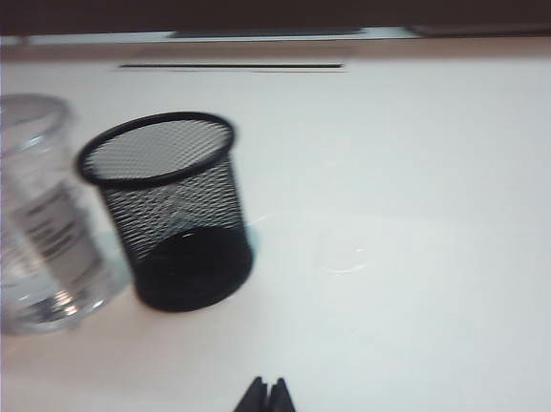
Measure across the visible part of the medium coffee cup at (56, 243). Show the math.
Actual size ≈ 14.4 cm
Opposite edges: (52, 97), (59, 328)
Size in pixels = sqrt((59 - 52)^2 + (328 - 97)^2) = 231 px
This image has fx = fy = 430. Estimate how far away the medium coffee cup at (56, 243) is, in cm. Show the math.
Depth = focal length * actual size / size in pixels = 430 * 14.4 / 231 = 26.8 cm
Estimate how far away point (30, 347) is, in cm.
26.9
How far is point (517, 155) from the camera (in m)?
0.40
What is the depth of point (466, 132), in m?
0.45
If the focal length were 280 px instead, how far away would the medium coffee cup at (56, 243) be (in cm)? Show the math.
Depth = focal length * actual size / size in pixels = 280 * 14.4 / 231 = 17.5 cm
